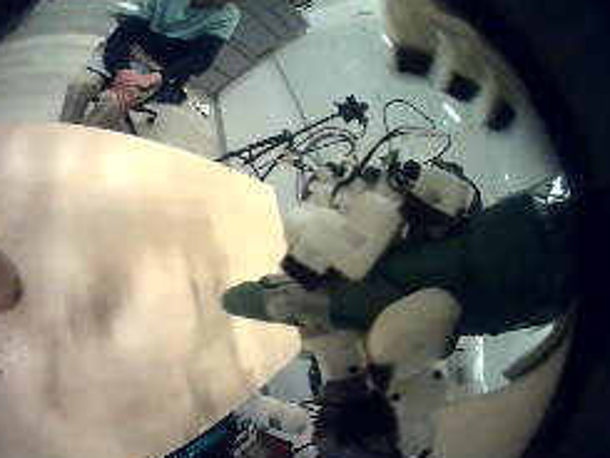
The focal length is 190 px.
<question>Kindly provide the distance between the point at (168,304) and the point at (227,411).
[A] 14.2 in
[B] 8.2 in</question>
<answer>A</answer>
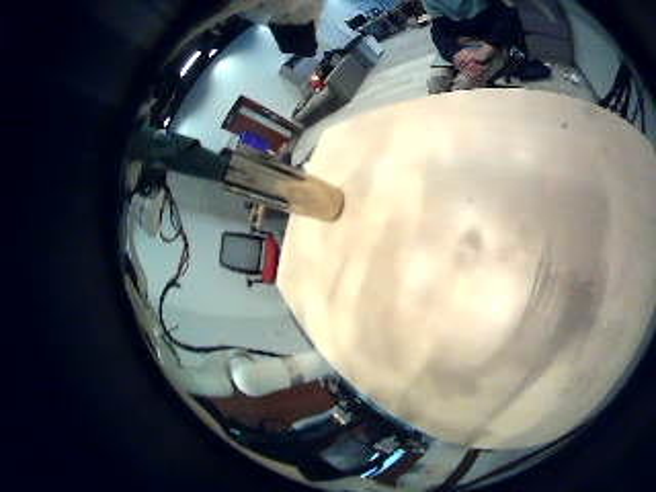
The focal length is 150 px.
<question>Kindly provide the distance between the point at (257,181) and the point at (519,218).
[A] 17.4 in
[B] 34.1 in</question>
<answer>A</answer>
